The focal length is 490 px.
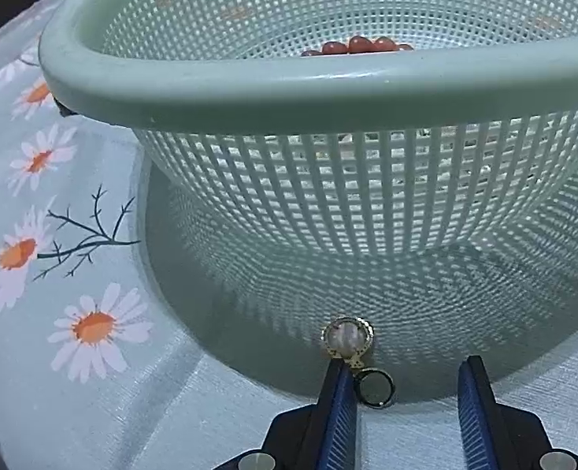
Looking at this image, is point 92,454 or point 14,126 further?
point 14,126

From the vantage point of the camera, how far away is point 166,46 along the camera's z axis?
0.615 feet

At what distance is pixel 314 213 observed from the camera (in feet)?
0.381

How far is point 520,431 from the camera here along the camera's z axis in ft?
0.273

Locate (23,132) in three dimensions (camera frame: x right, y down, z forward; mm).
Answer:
(-178, -66, 279)

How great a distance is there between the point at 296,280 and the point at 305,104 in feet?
0.287

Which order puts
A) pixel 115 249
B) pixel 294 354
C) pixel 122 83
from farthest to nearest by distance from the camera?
pixel 115 249 > pixel 294 354 > pixel 122 83

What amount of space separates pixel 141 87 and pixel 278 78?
0.026 meters

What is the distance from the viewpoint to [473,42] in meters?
0.211

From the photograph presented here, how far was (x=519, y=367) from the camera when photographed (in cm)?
11.2

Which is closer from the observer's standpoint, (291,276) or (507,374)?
(507,374)

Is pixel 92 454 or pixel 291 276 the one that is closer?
pixel 92 454

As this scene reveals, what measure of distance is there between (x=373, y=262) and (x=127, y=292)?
85 millimetres

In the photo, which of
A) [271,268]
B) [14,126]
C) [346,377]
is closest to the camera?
[346,377]

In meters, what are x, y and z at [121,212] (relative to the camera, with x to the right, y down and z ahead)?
(-0.070, -0.009, 0.193)

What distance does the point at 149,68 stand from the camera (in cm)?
8.0

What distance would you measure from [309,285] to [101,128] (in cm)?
16.0

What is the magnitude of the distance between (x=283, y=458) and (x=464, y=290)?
0.247ft

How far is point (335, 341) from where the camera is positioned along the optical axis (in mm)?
133

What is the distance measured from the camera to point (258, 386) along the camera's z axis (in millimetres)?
129

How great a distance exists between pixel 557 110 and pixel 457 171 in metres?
0.032

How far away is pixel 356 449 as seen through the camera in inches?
4.34

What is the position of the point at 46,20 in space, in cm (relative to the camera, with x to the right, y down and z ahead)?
(-30.6, -25.1, 49.3)
